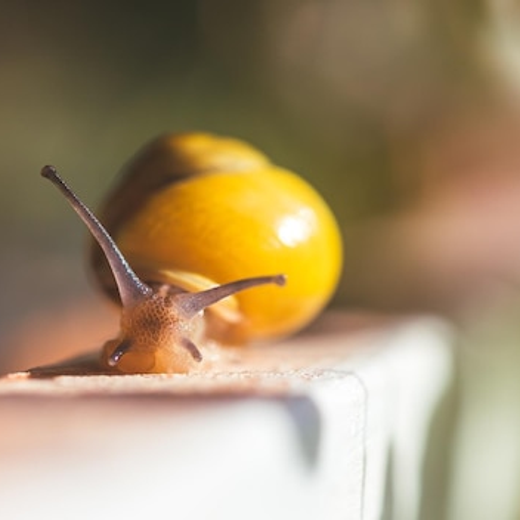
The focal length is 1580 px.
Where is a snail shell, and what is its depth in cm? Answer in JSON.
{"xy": [225, 234], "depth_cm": 12.3}
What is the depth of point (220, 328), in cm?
12.3
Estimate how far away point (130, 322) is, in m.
0.115
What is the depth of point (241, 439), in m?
0.095
